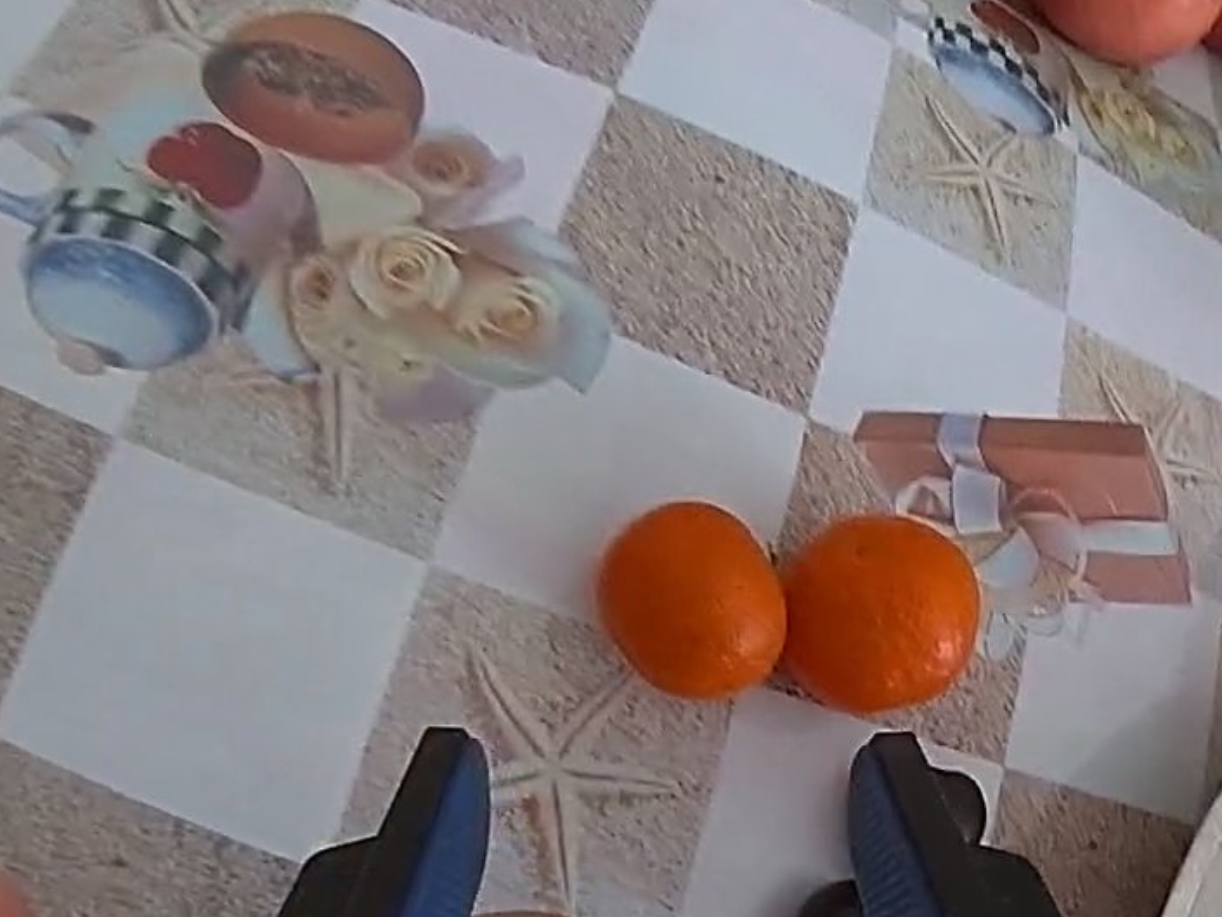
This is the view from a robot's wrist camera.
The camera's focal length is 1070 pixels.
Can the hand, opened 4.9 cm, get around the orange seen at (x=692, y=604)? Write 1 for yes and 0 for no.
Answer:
1
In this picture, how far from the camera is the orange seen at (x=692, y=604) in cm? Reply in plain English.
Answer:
17.8 cm from the camera.
